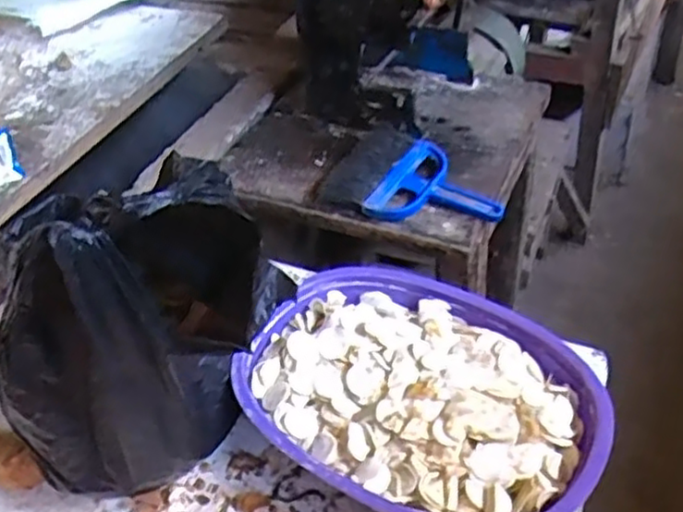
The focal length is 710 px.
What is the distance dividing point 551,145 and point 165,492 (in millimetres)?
997

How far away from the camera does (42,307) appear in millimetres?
447

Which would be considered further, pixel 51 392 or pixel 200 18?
pixel 200 18

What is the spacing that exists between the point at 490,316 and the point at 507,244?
1.807 ft

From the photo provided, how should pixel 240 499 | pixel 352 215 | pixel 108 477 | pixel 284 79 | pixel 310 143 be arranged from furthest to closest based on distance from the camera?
pixel 284 79 → pixel 310 143 → pixel 352 215 → pixel 240 499 → pixel 108 477

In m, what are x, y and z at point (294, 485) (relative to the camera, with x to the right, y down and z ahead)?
(-0.040, 0.194, 0.599)

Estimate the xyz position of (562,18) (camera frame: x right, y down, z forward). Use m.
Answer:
(0.405, -0.437, 1.322)

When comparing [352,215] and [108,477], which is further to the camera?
[352,215]

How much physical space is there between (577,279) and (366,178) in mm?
952

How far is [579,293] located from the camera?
165.4 centimetres

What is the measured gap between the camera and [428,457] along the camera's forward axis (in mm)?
538

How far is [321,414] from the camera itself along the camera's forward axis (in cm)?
58.3

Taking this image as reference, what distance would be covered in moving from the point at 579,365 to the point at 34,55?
1.042m

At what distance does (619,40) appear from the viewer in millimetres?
1324

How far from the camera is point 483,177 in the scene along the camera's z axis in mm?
878

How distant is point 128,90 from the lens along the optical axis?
1073mm

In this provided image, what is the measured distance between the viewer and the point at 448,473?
52.2 cm

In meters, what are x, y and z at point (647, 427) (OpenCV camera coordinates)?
(0.580, 0.325, 1.371)

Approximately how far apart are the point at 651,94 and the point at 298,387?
1.574 m

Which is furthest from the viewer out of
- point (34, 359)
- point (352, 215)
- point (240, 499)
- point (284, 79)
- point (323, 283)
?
point (284, 79)

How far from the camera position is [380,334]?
625 mm

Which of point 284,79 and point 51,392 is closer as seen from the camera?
point 51,392

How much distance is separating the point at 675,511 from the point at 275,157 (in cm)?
86.0
